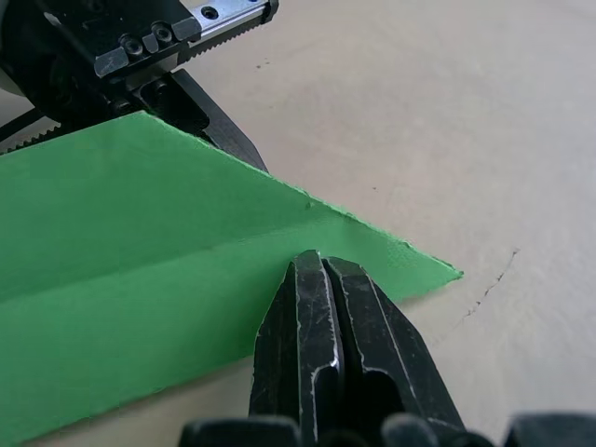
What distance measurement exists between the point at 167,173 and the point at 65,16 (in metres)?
0.050

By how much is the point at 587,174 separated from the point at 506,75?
0.061m

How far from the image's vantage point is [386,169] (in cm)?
14.5

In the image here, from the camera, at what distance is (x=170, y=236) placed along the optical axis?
0.310 ft

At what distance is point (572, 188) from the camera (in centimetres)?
12.9

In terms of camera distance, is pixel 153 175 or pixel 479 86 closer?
pixel 153 175

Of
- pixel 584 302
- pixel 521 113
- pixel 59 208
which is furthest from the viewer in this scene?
pixel 521 113

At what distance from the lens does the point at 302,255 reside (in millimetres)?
101

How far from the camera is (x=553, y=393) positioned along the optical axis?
3.80 inches

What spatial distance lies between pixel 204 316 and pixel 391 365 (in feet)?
0.187

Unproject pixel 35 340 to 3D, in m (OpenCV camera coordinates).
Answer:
(-0.067, 0.031, 0.092)

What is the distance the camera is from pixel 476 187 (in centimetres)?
13.5

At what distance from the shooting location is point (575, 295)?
10.9 centimetres

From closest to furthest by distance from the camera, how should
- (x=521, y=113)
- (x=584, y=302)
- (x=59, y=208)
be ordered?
(x=59, y=208) < (x=584, y=302) < (x=521, y=113)

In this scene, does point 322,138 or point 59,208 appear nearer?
point 59,208

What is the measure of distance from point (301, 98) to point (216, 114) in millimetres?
63

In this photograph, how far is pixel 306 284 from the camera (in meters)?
0.082

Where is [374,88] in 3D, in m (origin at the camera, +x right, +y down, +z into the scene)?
(0.036, -0.063, 0.172)

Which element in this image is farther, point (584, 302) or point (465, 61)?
point (465, 61)

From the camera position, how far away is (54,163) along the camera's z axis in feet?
0.276

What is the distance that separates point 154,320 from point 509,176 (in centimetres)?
13.2

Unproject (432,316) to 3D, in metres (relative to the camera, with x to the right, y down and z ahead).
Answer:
(0.041, 0.029, 0.110)

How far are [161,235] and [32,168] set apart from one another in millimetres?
33
